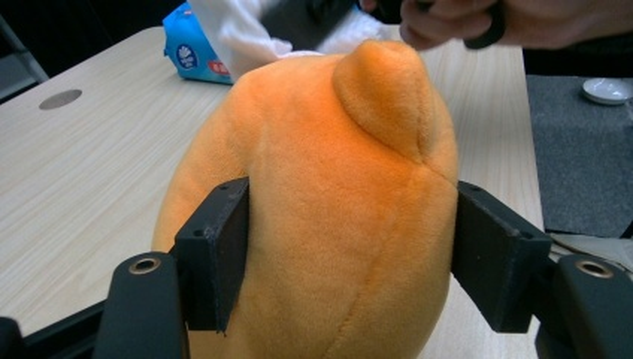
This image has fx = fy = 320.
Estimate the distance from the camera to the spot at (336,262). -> It's 7.4 centimetres away.
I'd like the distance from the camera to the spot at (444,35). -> It's about 18.5 centimetres away.
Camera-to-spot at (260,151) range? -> Maybe 8.7 centimetres.
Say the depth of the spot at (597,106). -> The depth is 120.2 centimetres.
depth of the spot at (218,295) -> Depth: 6.7 centimetres.
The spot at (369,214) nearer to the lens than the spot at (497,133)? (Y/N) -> Y.
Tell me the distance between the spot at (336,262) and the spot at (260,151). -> approx 3.5 centimetres
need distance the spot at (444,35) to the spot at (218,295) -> Close to 18.5 centimetres.
